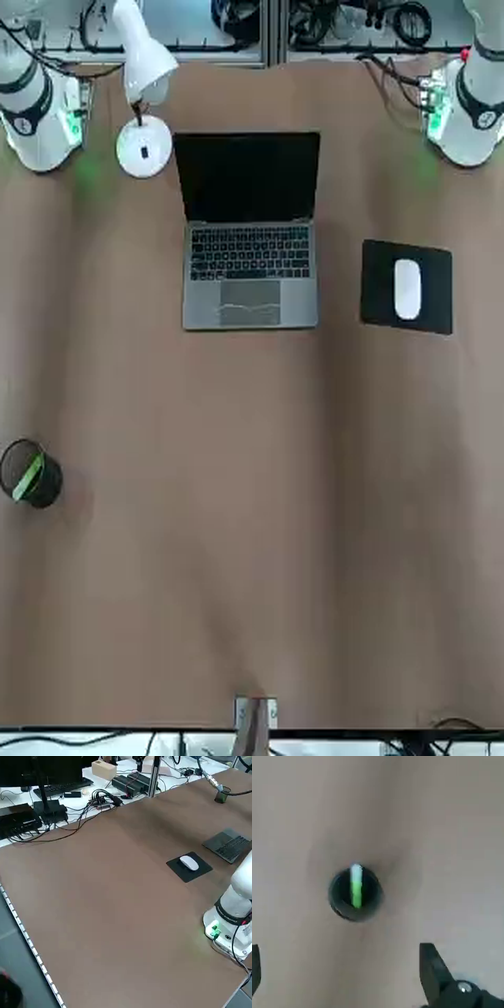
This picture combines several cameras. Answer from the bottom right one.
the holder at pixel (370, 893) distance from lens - 49 centimeters
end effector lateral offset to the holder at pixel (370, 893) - 3 centimeters to the right
